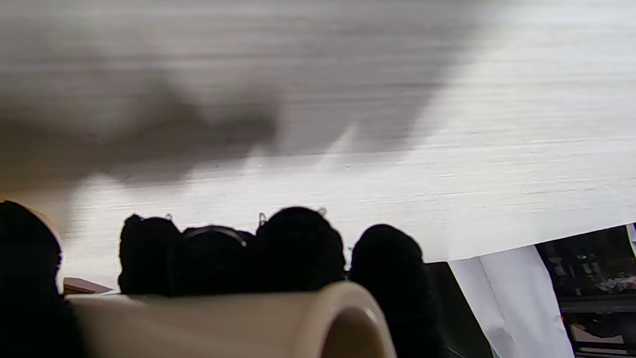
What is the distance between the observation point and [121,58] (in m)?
0.064

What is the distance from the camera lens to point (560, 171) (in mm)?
176

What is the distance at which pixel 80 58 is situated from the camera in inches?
2.43

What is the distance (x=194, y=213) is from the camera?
0.162 m

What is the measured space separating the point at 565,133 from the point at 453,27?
0.080 m

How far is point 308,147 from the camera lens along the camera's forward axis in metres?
0.112

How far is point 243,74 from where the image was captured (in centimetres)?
7.5

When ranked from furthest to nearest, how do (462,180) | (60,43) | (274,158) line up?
1. (462,180)
2. (274,158)
3. (60,43)

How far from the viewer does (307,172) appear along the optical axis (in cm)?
13.2

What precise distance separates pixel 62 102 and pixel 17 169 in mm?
42

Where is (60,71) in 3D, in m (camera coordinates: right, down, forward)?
(-0.047, -0.020, 0.064)

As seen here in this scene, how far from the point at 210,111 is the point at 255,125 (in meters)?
0.013

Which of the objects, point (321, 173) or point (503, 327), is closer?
point (321, 173)

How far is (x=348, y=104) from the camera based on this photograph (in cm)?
9.3

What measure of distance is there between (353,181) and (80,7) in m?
0.112

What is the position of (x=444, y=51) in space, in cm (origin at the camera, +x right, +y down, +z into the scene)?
(2.4, -2.5, 8.1)

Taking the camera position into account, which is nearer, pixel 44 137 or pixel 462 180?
pixel 44 137

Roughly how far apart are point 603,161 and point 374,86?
5.17 inches

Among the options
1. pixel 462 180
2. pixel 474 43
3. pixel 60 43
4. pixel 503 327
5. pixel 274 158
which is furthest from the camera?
pixel 503 327

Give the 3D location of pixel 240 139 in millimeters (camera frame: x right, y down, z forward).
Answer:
(-21, -11, 101)

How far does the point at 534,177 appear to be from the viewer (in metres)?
0.180

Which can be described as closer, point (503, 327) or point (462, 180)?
point (462, 180)

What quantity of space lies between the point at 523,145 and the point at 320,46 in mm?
95
